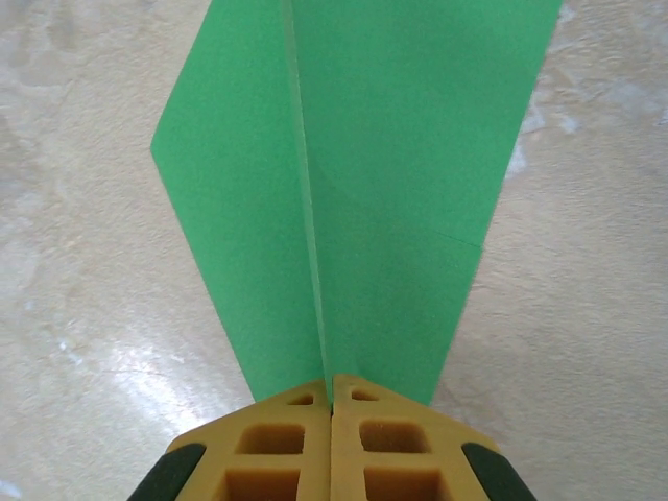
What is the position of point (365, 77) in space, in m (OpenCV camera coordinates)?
(0.010, -0.048, 0.116)

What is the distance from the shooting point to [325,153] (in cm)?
11.4

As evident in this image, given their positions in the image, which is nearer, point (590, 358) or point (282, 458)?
point (282, 458)

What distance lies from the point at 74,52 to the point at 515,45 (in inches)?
5.25

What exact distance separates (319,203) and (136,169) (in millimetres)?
57

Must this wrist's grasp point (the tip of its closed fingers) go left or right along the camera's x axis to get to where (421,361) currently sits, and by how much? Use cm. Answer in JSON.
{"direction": "right", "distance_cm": 2.2}

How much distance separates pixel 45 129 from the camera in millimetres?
127

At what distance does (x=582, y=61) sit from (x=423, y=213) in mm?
60

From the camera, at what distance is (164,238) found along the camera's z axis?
0.387 feet

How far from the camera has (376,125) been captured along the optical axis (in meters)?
0.11

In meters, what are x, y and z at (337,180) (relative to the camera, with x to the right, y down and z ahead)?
(0.002, -0.019, 0.113)

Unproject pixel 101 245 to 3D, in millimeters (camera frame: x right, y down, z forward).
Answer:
(-68, -1, 120)

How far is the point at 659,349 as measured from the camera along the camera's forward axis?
0.325ft

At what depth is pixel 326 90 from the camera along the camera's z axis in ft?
0.38

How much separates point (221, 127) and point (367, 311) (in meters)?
0.07

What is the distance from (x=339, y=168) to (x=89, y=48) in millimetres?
90

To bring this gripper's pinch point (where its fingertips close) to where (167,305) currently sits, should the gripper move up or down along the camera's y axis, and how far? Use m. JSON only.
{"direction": "up", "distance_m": 0.018}

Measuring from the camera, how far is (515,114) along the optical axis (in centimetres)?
11.0

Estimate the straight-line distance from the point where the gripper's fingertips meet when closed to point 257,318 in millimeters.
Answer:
31

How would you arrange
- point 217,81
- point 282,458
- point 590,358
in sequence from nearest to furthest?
point 282,458 → point 590,358 → point 217,81

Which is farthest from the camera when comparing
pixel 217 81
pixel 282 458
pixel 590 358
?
pixel 217 81

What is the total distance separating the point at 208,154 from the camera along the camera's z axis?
119 mm

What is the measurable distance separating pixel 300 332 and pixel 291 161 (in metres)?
0.05

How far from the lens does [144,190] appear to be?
0.396ft

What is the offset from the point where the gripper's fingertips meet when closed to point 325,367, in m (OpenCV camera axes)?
(-0.002, -0.003, 0.012)

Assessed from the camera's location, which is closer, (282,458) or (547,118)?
(282,458)
